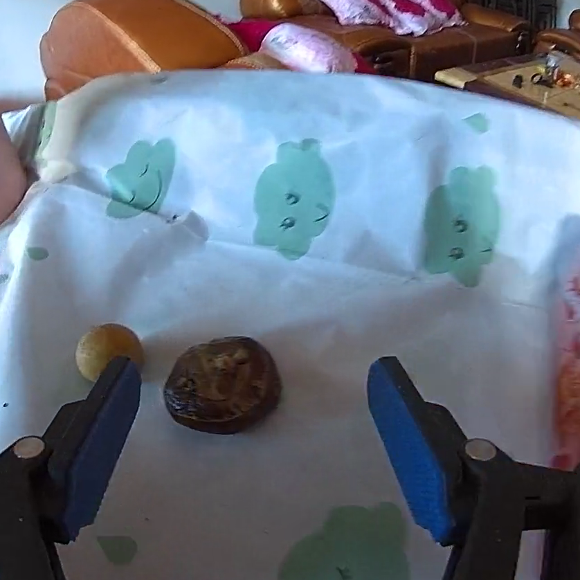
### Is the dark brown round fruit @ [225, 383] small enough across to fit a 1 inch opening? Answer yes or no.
No

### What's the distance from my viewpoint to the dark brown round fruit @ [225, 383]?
The depth is 140 millimetres.

